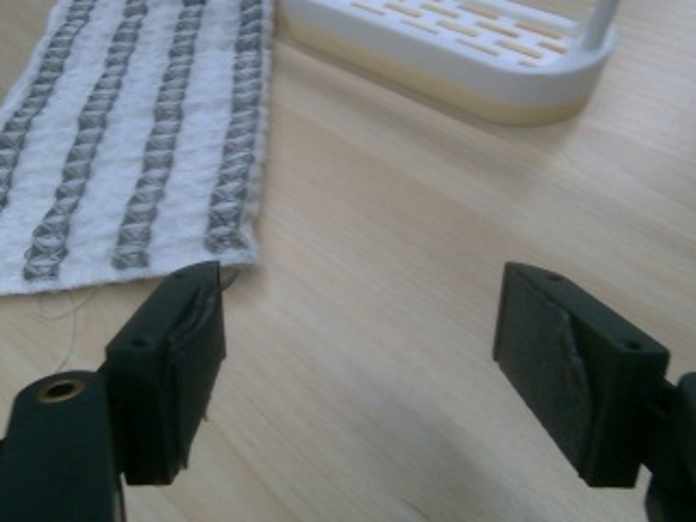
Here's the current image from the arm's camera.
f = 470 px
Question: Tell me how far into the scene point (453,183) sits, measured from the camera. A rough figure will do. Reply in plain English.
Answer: Point (453,183) is at a depth of 7 inches.

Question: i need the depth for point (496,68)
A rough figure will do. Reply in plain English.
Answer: The picture puts point (496,68) at a depth of 7 inches.

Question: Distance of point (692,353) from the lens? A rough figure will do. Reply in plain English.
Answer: In camera coordinates, point (692,353) has a depth of 6 inches.

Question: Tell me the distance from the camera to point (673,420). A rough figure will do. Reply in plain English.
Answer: The camera is separated from point (673,420) by 3 inches.

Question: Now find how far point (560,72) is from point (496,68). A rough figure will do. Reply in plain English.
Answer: distance from point (496,68) to point (560,72) is roughly 1 inch

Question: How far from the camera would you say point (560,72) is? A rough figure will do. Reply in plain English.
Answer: Point (560,72) appears at a camera distance of 7 inches.

